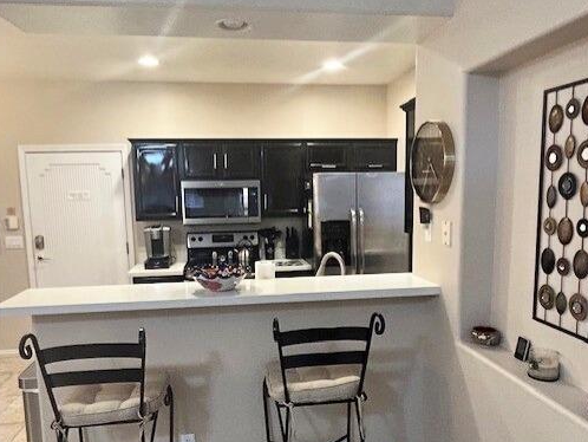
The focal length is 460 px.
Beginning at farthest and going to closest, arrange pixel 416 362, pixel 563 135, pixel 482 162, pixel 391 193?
pixel 391 193 → pixel 416 362 → pixel 482 162 → pixel 563 135

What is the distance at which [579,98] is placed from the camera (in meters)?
1.57

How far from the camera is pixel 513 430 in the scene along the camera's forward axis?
1662 mm

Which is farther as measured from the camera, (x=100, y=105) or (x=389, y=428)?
(x=100, y=105)

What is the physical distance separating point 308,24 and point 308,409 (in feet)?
6.05

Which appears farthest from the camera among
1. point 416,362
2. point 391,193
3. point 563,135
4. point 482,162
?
point 391,193

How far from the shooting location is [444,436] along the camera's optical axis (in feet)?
7.13

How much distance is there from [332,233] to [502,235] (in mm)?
2231

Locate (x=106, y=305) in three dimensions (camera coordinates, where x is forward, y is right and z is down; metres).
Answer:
(1.98, -0.81, 0.37)

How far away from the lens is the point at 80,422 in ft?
5.69

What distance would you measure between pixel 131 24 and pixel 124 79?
2.67 metres

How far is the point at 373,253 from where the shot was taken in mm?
4146

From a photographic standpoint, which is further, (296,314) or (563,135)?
(296,314)

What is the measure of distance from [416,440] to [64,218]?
3860 mm

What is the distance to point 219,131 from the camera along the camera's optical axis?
15.6 feet

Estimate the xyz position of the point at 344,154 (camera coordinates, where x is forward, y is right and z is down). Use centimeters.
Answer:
(461, 49, -65)

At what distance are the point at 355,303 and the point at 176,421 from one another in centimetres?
105

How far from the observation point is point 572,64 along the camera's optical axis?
5.27 feet

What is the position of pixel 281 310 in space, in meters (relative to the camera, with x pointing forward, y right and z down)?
(2.24, -0.06, 0.44)

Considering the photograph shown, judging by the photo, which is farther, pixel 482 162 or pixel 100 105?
pixel 100 105

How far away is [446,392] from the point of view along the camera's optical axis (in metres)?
2.15

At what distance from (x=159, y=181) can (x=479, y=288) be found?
3.19 metres

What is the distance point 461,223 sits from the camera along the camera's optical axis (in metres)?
2.03
